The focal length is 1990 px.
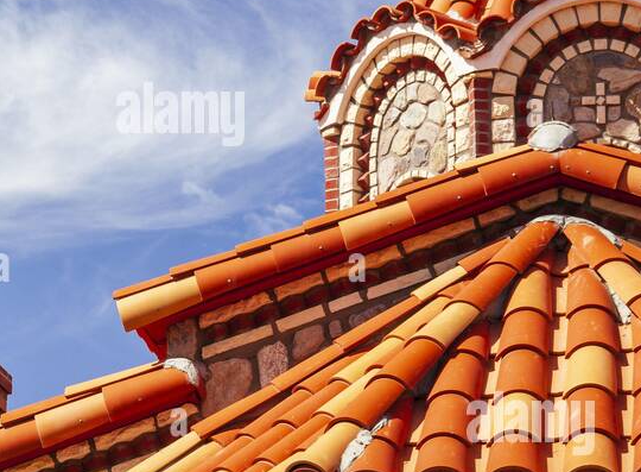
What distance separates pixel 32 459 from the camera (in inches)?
454

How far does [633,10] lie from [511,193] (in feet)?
10.1

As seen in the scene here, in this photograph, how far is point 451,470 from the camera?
9064mm

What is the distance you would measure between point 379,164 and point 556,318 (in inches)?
191

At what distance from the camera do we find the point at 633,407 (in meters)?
9.53

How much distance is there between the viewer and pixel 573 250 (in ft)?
37.1

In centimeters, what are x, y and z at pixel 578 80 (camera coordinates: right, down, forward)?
(186, -112, 1446)

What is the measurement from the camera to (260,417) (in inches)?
429

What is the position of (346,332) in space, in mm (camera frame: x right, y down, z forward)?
(150, 572, 11901)

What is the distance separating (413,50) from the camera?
49.5 feet

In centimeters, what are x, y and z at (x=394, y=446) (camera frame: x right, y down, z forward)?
(34, 98, 939)

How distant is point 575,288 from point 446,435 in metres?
1.75

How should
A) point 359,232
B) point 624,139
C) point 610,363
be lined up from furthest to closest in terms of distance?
point 624,139 > point 359,232 > point 610,363

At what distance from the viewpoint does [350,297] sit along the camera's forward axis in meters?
12.0

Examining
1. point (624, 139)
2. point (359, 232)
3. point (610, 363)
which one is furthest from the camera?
point (624, 139)

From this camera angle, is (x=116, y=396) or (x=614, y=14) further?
(x=614, y=14)

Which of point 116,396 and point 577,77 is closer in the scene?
point 116,396

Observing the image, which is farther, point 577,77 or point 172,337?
point 577,77

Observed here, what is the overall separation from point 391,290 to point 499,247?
2.48ft

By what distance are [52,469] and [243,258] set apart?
65.4 inches

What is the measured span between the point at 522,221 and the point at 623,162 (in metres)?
0.69

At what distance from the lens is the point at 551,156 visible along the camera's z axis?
38.7 feet

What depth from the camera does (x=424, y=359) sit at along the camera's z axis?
10.1 metres
